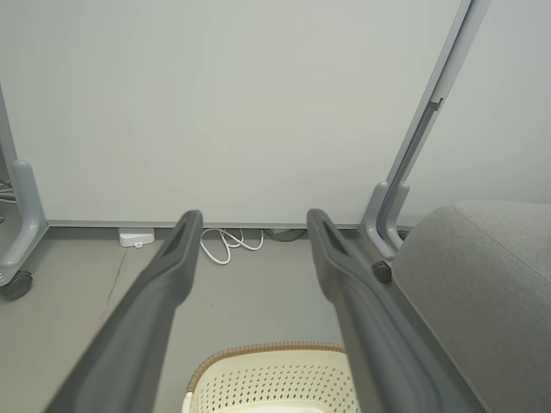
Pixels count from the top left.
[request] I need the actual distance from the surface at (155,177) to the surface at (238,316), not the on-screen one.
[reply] 397 mm
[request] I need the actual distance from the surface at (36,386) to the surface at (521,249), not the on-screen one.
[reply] 861 mm
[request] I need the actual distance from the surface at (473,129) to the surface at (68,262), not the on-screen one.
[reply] 1182 mm
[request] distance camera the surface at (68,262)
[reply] 689 mm
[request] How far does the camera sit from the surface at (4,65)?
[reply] 491 mm
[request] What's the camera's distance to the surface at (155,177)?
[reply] 693 mm
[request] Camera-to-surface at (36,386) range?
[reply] 459 mm
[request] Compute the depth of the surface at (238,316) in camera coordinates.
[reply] 664 mm
